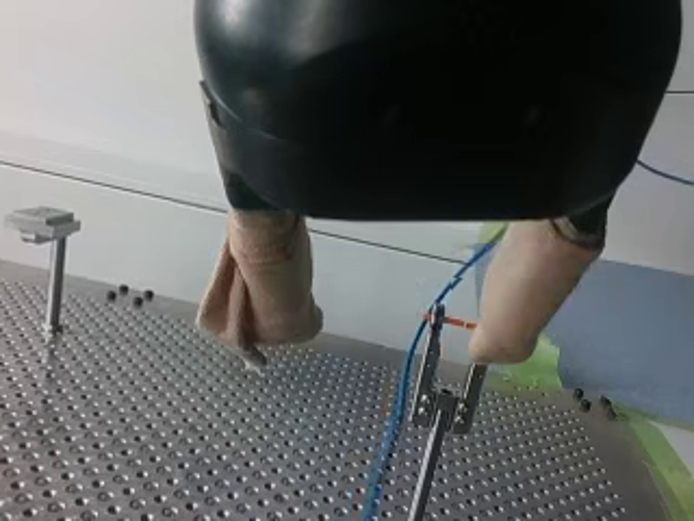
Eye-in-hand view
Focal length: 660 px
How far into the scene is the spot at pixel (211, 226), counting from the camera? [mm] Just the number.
1217
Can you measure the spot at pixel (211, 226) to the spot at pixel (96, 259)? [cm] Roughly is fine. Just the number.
22
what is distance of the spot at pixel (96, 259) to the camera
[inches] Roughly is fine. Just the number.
48
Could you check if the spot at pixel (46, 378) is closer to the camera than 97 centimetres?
yep
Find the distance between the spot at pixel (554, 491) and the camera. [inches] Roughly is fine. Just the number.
20
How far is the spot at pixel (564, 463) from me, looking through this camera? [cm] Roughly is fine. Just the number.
55
